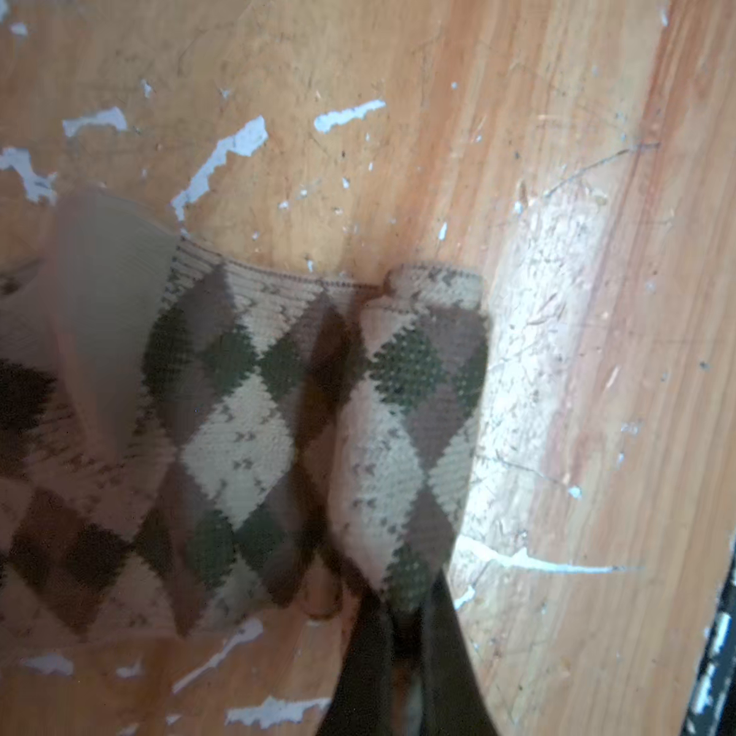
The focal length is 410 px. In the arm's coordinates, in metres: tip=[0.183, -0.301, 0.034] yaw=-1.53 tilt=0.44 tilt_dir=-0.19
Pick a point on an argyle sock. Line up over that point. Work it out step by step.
Argyle sock: pixel (216, 408)
Going straight down, the gripper lands at: (386, 546)
Offset right in the image ≈ -0.041 m
Offset up in the image ≈ 0.039 m
Image right, in the arm's axes = (cos(yaw), sin(yaw)) = (cos(-1.53), sin(-1.53)) = (0.041, -0.999)
Image up, in the arm's axes = (-sin(yaw), cos(yaw)) = (0.999, 0.041)
Move = offset right * image right + offset up * image up = -0.041 * (0.041, -0.999) + 0.039 * (0.999, 0.041) = (0.037, 0.043) m
Goal = tip + move = (0.183, -0.301) + (0.037, 0.043) = (0.220, -0.258) m
Distance to move = sqrt(0.037^2 + 0.043^2) = 0.057 m
Lined up already (within 0.02 m)? 0.057 >= 0.02, so no
